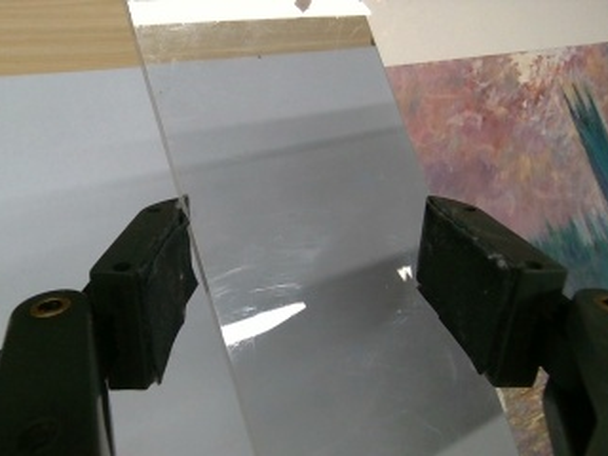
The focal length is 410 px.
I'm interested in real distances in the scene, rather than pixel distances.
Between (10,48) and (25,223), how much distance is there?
5.24 inches

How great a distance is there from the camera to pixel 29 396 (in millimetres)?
50

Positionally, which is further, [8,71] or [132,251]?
[8,71]

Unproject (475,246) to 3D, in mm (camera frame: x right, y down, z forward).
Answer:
(36, 4, 88)

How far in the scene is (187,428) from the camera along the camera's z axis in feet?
0.55

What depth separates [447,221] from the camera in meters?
0.10

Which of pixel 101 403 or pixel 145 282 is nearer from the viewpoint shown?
pixel 101 403

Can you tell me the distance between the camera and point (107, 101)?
0.23 m

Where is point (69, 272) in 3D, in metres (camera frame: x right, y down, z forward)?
(-0.107, 0.020, 0.181)

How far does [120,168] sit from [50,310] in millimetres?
164

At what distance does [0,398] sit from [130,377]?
2.8cm

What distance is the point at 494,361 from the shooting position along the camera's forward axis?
0.276 feet

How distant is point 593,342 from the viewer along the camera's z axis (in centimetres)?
6.4

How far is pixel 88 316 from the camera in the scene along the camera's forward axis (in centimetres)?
6.6

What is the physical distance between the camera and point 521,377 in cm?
8.4

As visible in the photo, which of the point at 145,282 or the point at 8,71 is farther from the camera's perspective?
the point at 8,71

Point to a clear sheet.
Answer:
(295, 219)
